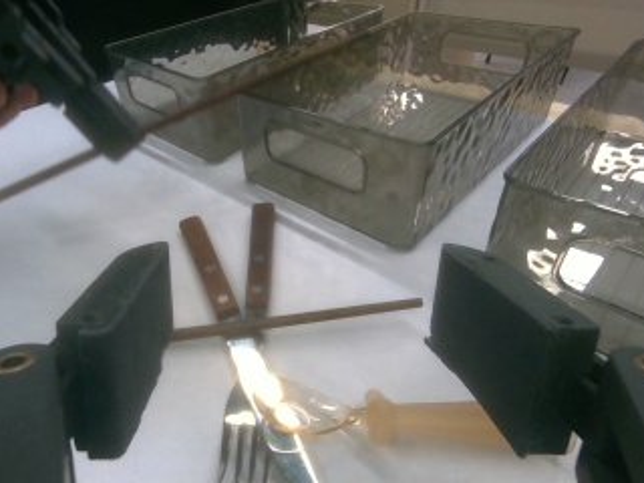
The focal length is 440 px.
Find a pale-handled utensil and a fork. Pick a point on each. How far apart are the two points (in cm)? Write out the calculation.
Pale-handled utensil: pixel (296, 407), depth ≈ 20.2 cm
Fork: pixel (244, 449), depth ≈ 18.6 cm
Difference across the image ≈ 2.6 cm
Depth difference = 20.2 − 18.6 = 1.6 cm
Straight-line distance = √(difference across the image² + depth difference²) = √(2.6² + 1.6²) = 3.1 cm
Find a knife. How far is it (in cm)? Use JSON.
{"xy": [250, 365], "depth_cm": 22.0}
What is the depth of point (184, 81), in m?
0.350
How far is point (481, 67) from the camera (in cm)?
42.9
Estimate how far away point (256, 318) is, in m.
0.235
